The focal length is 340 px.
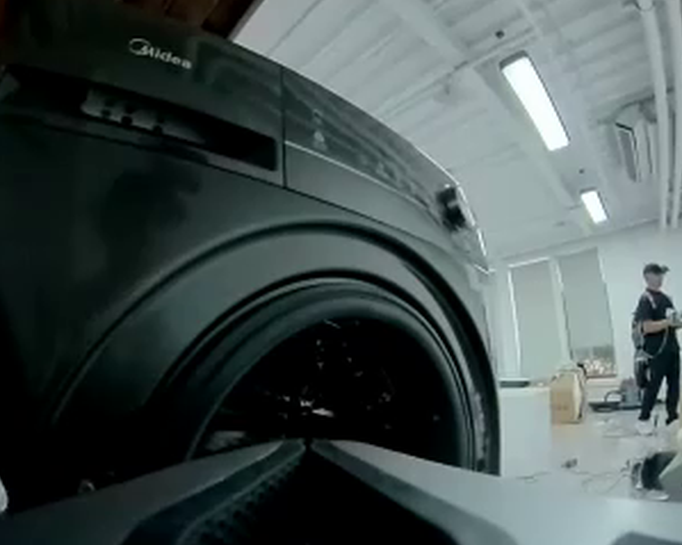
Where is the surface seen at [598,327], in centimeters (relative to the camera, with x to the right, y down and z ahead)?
(412.5, 84.4, 489.0)

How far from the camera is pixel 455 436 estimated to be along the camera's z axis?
368mm

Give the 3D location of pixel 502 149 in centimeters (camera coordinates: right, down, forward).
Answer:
(162.3, -121.9, 322.5)

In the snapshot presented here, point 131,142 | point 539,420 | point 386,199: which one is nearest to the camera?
point 131,142

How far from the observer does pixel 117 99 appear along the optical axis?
171 mm

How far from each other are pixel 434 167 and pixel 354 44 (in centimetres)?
215.3

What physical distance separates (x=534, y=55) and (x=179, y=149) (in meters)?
2.85

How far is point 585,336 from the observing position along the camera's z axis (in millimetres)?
5015

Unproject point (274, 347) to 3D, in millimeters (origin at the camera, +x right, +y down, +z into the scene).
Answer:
(-42, 49, 216)

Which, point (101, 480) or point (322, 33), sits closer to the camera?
point (101, 480)

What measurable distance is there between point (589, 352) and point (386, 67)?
528.6 centimetres

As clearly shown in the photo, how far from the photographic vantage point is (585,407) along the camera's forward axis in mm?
4284

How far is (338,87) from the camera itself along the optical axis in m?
2.47

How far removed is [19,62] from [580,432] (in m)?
4.92

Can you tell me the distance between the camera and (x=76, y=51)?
15.7 centimetres

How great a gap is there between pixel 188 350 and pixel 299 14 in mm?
2034

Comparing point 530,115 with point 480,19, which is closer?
point 480,19

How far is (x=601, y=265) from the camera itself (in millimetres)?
4905

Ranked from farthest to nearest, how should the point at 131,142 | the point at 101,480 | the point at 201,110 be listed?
1. the point at 201,110
2. the point at 131,142
3. the point at 101,480

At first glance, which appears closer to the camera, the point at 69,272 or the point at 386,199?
the point at 69,272

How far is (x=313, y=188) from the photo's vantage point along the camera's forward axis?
256 mm

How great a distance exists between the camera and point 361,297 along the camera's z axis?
287 millimetres

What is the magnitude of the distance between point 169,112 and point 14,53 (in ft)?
0.35
